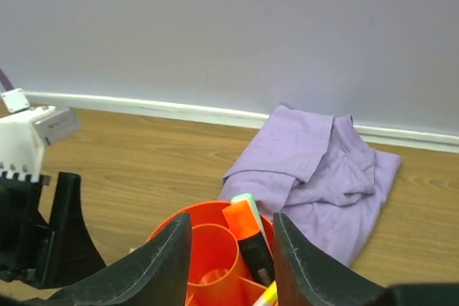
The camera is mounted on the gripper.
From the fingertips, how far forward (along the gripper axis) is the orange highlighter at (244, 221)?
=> The orange highlighter at (244, 221) is 0.112 m ahead.
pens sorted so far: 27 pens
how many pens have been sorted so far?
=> 27 pens have been sorted so far.
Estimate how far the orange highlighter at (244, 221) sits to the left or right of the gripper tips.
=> It's 0.005 m right.
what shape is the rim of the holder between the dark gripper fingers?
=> its rim is rounded.
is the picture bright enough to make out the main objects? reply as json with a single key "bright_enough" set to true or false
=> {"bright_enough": true}
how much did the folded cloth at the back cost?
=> i can't tell what the cloth cost from a photo.
